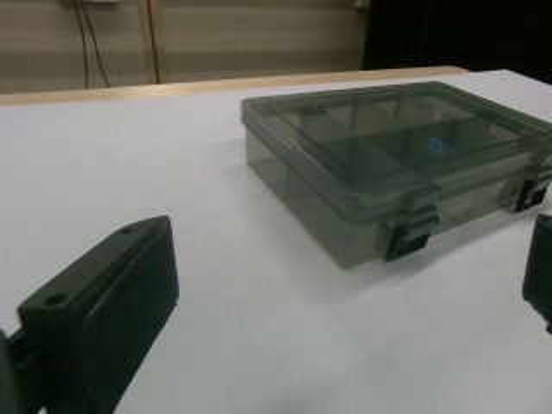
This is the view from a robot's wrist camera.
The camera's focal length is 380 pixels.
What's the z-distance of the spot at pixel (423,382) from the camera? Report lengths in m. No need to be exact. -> 0.14 m
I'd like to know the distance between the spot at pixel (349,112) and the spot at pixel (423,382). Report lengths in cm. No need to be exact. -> 21 cm
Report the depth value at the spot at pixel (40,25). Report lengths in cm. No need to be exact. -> 119 cm
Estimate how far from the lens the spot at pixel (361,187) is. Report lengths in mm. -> 172 mm
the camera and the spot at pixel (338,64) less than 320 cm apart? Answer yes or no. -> yes
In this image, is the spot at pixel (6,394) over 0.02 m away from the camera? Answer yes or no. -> yes
